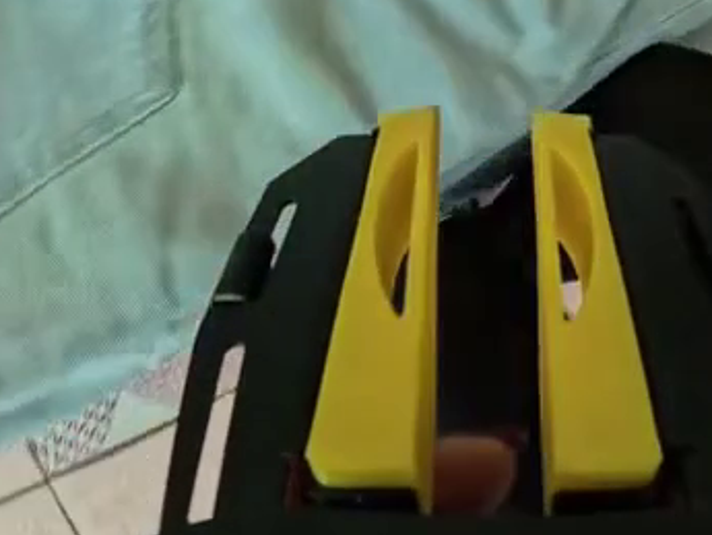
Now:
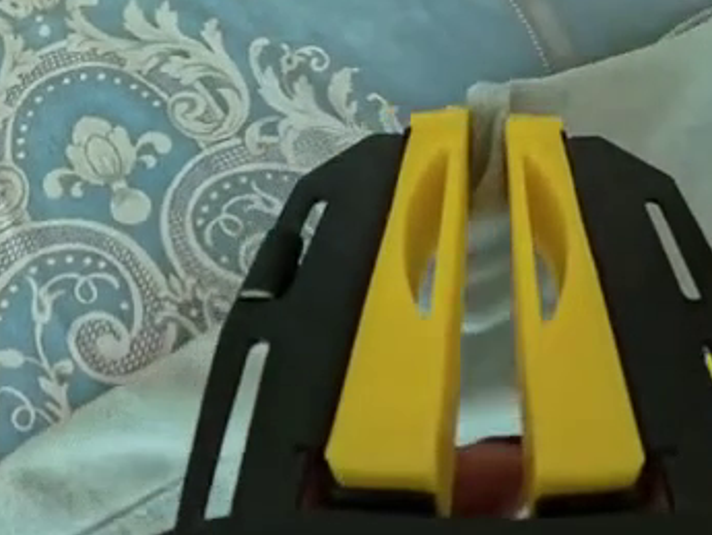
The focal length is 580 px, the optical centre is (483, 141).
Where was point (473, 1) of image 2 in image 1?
out of view
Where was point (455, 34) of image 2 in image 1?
out of view
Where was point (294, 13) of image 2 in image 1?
out of view
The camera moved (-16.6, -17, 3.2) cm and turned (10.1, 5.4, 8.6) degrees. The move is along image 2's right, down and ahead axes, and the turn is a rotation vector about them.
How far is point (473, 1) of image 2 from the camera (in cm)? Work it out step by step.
Same point in image 1: out of view, so can't triangulate
Depth by eye ≈ 38.5 cm
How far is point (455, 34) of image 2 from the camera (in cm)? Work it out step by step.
Same point in image 1: out of view, so can't triangulate
Depth by eye ≈ 36.4 cm
